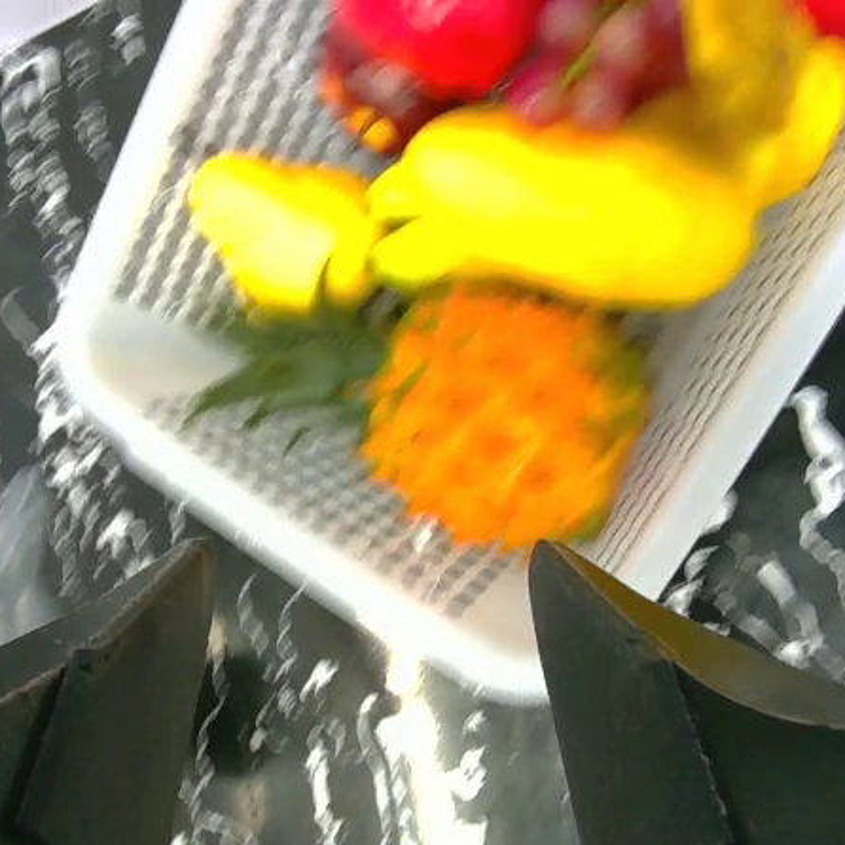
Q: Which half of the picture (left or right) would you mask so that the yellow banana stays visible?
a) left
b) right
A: a) left
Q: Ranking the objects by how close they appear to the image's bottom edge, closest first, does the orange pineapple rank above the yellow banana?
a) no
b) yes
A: b) yes
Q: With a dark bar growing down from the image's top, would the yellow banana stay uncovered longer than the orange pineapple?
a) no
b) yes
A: a) no
